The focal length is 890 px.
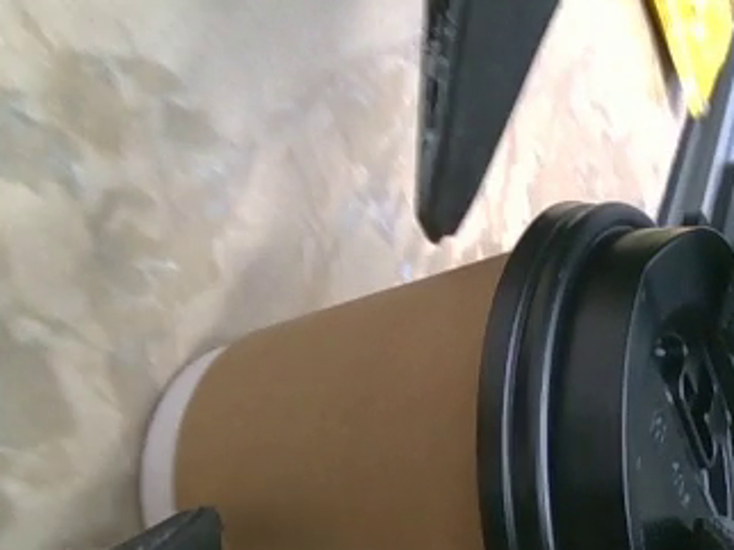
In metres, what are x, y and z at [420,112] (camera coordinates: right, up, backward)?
(0.010, 0.028, -0.159)

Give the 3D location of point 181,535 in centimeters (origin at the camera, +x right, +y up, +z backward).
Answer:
(-2.7, -3.9, -13.3)

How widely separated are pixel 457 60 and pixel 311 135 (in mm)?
86

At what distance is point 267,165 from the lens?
0.22 m

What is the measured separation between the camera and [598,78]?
0.39 meters

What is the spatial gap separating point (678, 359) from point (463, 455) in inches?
1.60

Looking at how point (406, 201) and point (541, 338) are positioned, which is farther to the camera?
point (406, 201)

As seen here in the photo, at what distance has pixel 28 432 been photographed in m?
0.16

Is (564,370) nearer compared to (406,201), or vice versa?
(564,370)

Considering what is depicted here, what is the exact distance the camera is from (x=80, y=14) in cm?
18.4

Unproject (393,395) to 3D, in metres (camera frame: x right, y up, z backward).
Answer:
(0.004, -0.019, -0.137)

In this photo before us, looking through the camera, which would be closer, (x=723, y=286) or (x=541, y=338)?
(x=541, y=338)

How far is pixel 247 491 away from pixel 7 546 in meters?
0.04

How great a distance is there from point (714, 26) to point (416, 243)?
0.29 meters

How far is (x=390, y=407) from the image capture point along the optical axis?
0.14 m

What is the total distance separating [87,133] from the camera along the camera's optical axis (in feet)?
0.59

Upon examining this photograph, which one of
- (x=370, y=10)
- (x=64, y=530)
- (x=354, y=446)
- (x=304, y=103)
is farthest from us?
(x=370, y=10)

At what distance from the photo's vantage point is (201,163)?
20.2 centimetres

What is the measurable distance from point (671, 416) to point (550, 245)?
32 mm

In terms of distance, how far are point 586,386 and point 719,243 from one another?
0.05 m

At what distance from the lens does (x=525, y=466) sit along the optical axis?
114mm

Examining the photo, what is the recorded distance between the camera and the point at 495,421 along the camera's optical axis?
11.7cm

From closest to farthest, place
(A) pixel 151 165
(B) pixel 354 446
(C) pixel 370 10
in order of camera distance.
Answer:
(B) pixel 354 446
(A) pixel 151 165
(C) pixel 370 10
